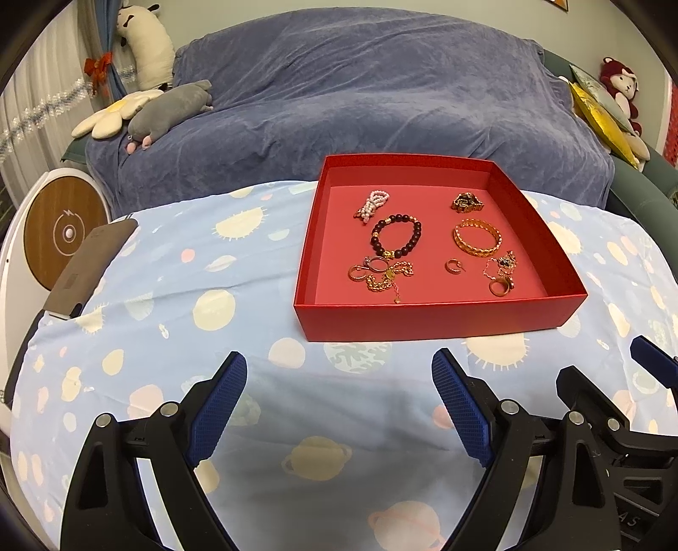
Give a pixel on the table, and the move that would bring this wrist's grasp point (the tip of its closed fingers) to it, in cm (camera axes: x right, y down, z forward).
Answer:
(170, 297), offset (-18.0, -2.2, 10.6)

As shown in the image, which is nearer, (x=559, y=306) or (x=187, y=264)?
(x=559, y=306)

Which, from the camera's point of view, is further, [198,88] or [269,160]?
[198,88]

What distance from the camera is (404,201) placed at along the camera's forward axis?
1.033ft

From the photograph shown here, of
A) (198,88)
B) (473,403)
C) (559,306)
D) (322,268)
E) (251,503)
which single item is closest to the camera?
(473,403)

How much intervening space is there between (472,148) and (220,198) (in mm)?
710

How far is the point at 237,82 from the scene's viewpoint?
2.987 feet

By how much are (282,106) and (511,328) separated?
954 millimetres

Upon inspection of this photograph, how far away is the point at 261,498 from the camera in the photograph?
124mm

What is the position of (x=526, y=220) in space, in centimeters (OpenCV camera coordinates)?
(21.1, -7.3, 23.7)

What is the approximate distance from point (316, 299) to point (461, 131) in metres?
0.728

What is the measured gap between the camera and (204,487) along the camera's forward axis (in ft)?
0.408

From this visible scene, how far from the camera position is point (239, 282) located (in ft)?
0.802

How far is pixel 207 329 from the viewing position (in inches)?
8.37

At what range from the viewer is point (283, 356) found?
19.5 cm

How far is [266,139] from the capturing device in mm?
680

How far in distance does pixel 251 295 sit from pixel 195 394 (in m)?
0.169

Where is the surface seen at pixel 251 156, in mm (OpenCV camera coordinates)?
(-272, -395, 707)
